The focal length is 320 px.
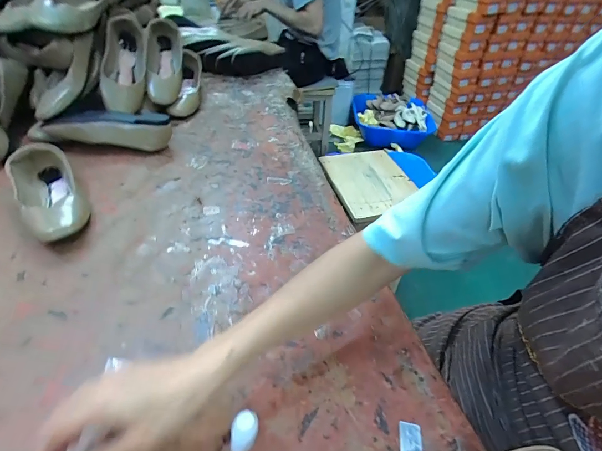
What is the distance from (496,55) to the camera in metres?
1.751

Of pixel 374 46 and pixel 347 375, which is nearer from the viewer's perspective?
pixel 347 375

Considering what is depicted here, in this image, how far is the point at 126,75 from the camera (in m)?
0.760

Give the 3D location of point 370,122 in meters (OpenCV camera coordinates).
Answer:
(0.443, -0.654, 2.049)

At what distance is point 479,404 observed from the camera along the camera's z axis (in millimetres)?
376

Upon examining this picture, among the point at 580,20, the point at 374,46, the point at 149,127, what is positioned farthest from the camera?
the point at 374,46

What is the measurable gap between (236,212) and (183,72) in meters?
0.589

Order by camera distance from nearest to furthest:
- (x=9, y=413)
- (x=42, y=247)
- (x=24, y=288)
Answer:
1. (x=9, y=413)
2. (x=24, y=288)
3. (x=42, y=247)

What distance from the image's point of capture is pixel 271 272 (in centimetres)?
46.8

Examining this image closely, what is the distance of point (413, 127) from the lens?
1996 mm

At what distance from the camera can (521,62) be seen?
1.860 meters

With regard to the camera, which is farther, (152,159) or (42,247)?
(152,159)

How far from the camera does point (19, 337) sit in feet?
1.244

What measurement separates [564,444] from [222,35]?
4.364ft

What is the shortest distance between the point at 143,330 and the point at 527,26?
2.262m

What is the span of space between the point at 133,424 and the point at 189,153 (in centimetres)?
57.5

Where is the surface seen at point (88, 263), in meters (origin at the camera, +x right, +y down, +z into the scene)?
(-0.307, 0.055, 0.467)

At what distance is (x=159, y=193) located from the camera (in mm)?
591

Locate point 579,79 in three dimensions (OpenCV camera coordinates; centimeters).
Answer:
(17.0, -8.9, 19.7)

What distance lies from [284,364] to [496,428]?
238 mm

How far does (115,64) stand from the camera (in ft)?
2.464

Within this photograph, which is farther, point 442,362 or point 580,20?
point 580,20

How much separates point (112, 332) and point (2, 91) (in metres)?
0.647
